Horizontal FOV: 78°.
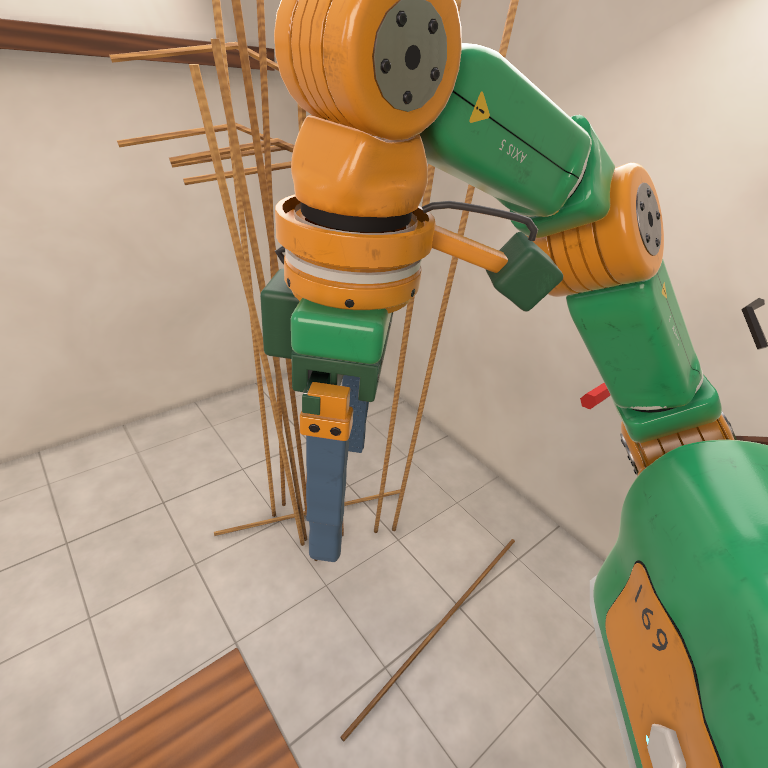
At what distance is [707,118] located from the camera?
3.501 feet

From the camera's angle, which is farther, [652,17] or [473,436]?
[473,436]

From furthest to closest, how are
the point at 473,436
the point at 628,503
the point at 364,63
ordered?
the point at 473,436
the point at 628,503
the point at 364,63

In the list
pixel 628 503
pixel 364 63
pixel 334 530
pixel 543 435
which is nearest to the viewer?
pixel 364 63

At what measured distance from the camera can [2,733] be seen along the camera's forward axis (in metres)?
1.103

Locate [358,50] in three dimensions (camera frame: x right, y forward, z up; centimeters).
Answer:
(-0.8, 14.5, 10.3)

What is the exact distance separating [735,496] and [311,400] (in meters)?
0.271

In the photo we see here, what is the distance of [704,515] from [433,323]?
5.684ft

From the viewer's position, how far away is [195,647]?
1.298m

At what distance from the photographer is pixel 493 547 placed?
1.667 metres

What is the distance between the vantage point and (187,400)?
211.8 centimetres

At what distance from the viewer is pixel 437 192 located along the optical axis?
5.763 ft

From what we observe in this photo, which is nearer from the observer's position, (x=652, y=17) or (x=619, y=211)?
(x=619, y=211)

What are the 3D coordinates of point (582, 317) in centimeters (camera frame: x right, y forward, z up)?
(14.2, 33.5, 4.7)

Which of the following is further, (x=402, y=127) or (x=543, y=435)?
(x=543, y=435)

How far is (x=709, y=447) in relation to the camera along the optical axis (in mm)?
327

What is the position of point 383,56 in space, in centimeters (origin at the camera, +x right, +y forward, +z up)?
(0.0, 15.0, 10.5)

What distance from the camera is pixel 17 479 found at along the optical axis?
1697mm

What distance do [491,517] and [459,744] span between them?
2.467 feet

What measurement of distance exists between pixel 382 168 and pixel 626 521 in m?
0.324

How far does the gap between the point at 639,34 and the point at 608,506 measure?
1336 millimetres

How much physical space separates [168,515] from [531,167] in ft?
5.670

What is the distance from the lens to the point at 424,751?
1158 mm
